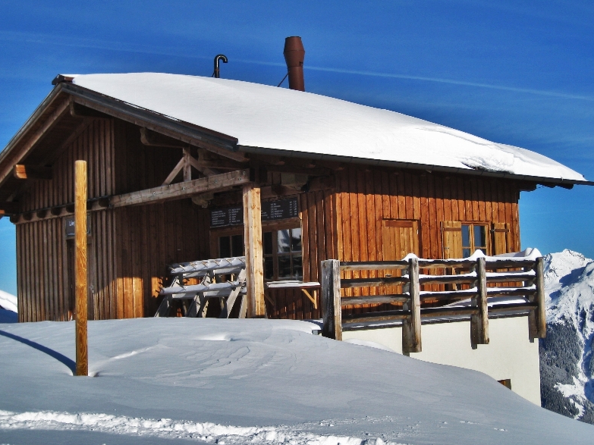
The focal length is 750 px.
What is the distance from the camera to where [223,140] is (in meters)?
10.8

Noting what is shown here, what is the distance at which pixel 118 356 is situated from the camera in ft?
26.6

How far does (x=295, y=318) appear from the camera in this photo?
13.5m

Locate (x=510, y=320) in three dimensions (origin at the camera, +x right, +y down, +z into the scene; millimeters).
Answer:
(3787, 1732, 13200)

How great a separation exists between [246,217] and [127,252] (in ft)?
15.2

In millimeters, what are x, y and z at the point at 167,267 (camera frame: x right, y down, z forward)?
(-2697, 930, 15570)

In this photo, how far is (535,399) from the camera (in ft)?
45.3

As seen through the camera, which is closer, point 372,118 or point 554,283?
point 372,118

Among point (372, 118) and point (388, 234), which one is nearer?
point (388, 234)

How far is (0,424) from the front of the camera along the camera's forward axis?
16.3ft

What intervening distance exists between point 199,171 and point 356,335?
468cm

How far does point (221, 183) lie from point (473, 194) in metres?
6.10

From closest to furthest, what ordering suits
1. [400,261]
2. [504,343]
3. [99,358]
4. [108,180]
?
[99,358] < [400,261] < [504,343] < [108,180]

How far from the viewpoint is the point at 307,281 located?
44.1ft

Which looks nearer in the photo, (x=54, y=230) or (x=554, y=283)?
(x=54, y=230)

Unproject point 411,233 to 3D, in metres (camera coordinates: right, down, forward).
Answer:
(2.21, 0.22, 14.36)

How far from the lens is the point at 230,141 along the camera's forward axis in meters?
10.7

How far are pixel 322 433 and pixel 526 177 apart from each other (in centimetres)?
1154

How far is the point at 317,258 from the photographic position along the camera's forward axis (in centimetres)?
1327

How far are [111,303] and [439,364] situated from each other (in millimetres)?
7791

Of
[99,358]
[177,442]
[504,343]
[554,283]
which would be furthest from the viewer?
[554,283]

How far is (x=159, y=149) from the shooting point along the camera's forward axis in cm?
1578

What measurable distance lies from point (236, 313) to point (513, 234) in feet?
21.1
